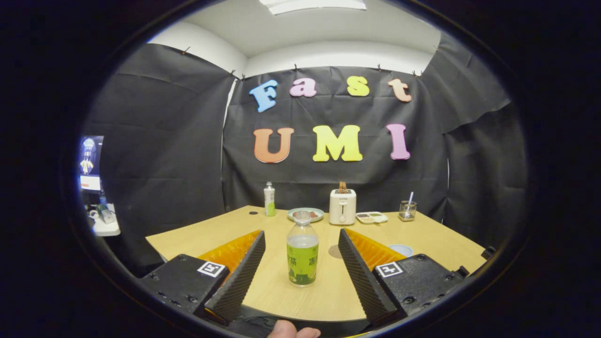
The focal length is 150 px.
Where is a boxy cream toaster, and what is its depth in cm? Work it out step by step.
Position in the image: (342, 206)
Endpoints: (329, 206), (356, 206)
Span in the image = 356 − 329 = 27 px
Actual span ≈ 12.1 cm
Depth = focal length × actual span ÷ span in the image = 150 × 12.1 ÷ 27 = 67.2 cm
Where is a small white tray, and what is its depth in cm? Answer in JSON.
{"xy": [372, 217], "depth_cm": 68.4}
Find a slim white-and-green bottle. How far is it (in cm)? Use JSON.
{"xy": [269, 199], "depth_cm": 76.8}
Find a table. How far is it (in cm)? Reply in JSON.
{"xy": [225, 225], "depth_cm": 54.6}
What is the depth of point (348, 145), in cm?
98.2
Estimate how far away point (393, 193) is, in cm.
90.9
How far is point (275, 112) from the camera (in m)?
1.06
